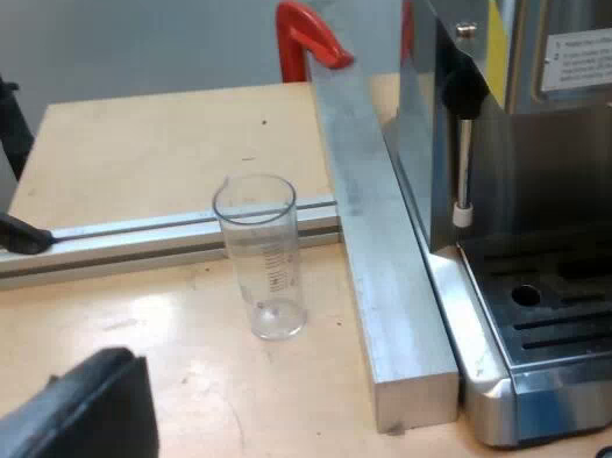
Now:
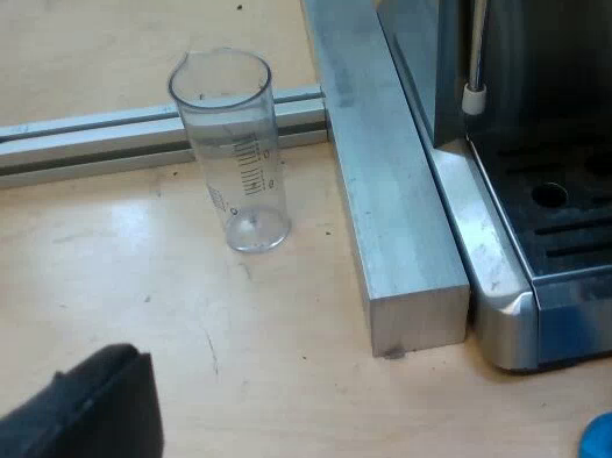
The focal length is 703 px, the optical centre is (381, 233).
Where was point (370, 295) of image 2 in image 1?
[375, 379]
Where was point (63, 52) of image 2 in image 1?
[110, 161]
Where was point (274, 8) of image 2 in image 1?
[293, 123]
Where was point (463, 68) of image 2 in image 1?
[453, 189]
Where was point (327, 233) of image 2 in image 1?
[338, 323]
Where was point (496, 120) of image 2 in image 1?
[482, 230]
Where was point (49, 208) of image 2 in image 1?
[99, 300]
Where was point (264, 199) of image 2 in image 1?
[285, 293]
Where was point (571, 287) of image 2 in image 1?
[543, 375]
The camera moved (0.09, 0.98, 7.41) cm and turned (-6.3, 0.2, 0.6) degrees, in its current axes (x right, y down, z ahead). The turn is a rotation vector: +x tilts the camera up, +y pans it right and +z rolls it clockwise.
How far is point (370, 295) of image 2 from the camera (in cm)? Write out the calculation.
In image 1: (375, 379)
Lens distortion: small
Without the rotation = (375, 379) rotated by (6.3, -0.2, -0.6) degrees = (374, 300)
Shift in y = 300 − 295 = 5 px, too small to triangulate
Depth by eye ≈ 34.0 cm
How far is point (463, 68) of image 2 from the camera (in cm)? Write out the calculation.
In image 1: (453, 189)
Lens distortion: small
Without the rotation = (453, 189) rotated by (6.3, -0.2, -0.6) degrees = (451, 110)
Shift in y = 110 − 68 = 42 px
Pixels from centre = 110 − 233 = -123 px
Depth = (focal length × move down − pixels from centre × move ahead) ÷ shift = (703 × 0.98 − (-123) × 7.41) ÷ 42 = (688.94 − (-911.43)) ÷ 42 = 1600.37 ÷ 42 = 38.1 cm
